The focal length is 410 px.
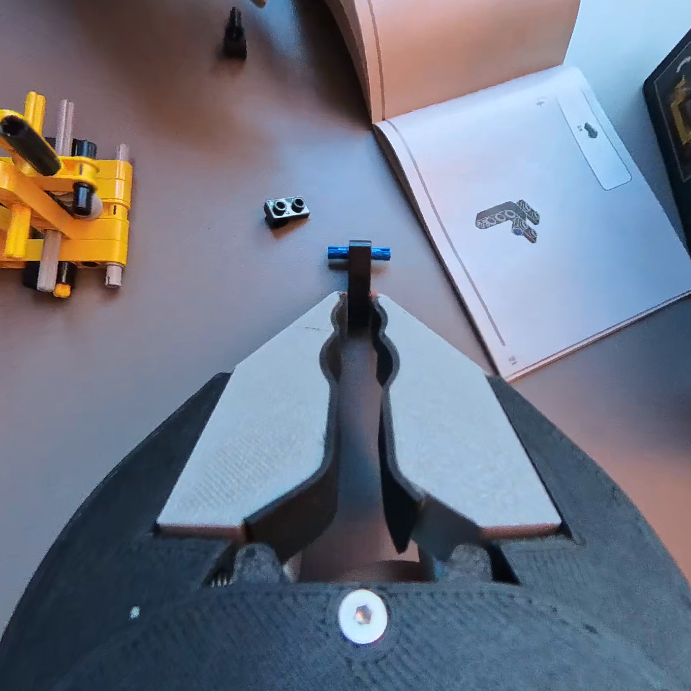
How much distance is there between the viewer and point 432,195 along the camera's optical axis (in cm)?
16.5

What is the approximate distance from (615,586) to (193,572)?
0.059 m

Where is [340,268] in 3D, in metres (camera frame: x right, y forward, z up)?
(-0.001, 0.159, 0.030)

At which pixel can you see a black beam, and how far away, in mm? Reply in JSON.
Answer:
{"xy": [358, 276], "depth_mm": 147}

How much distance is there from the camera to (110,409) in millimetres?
142

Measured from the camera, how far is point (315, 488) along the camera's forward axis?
0.233ft

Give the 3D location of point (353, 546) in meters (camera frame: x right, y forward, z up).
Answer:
(0.003, 0.138, -0.067)

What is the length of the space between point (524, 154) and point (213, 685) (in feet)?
0.648

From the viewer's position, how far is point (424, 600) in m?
0.052

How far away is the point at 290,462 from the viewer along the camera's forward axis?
75mm

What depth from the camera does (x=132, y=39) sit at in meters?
0.172

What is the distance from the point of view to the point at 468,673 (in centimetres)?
4.6

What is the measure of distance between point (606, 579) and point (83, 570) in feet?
0.243

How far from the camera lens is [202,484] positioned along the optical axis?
0.072 m
